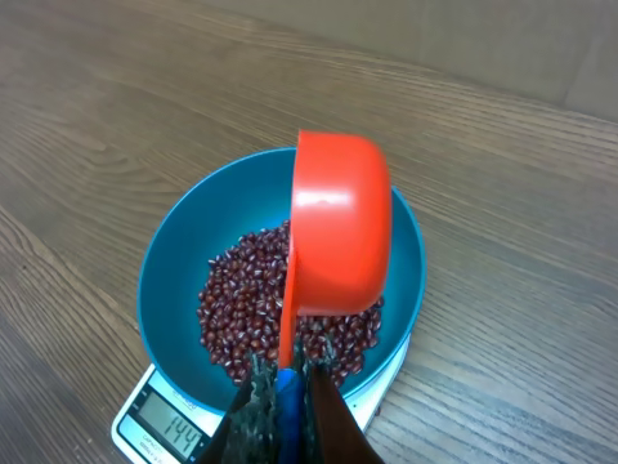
### Depth reading at the bowl at (170, 290)?
Around 0.272 m.

### Tell me the distance between the camera and the orange scoop at (340, 221).
Around 0.109 m.

### Pick the nearer of pixel (316, 29) and pixel (165, 209).
Pixel (165, 209).

### What's the distance to pixel (392, 284) from the camera position?
Around 0.272 m.

### The bowl at (170, 290) from the orange scoop at (340, 221), distance?
Around 0.194 m.

